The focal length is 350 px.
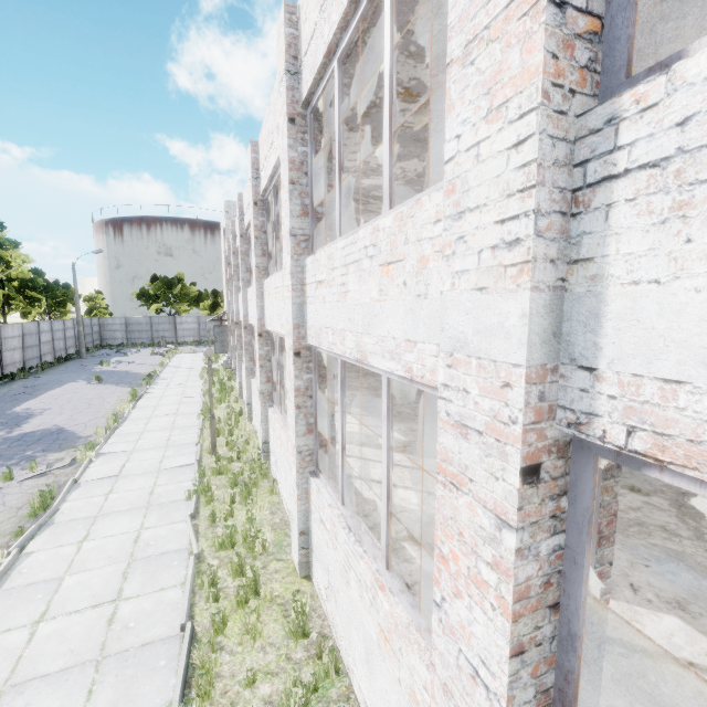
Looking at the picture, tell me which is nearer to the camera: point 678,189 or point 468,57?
point 678,189

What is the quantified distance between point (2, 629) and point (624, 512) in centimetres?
987

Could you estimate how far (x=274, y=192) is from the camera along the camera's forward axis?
27.1 feet

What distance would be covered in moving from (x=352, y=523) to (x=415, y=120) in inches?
258

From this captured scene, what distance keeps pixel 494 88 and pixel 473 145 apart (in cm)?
22

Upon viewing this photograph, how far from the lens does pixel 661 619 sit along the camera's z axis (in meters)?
3.93

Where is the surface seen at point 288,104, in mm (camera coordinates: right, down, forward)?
(-953, -3675, 5215)

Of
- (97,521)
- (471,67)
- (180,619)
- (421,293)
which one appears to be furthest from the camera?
(97,521)

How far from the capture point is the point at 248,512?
773 cm

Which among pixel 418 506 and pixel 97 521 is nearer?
pixel 418 506

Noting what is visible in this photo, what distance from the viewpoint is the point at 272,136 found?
7.39 m

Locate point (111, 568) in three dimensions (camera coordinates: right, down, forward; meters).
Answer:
(-4.36, 3.87, 6.36)

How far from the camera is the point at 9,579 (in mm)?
6148

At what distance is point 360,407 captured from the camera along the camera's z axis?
12438 millimetres

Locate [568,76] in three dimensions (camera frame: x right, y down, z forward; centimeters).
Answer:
(84, -108, 138)

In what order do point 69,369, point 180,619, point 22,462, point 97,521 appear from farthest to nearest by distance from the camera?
point 69,369 → point 22,462 → point 97,521 → point 180,619

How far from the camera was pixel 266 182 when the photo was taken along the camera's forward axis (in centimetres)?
838

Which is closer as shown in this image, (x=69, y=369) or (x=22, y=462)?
(x=22, y=462)

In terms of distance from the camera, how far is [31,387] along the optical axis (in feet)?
70.4

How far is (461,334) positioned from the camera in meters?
1.84

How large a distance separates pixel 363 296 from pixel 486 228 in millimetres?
1891

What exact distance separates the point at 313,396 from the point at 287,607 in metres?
3.31

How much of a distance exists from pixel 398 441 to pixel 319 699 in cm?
555
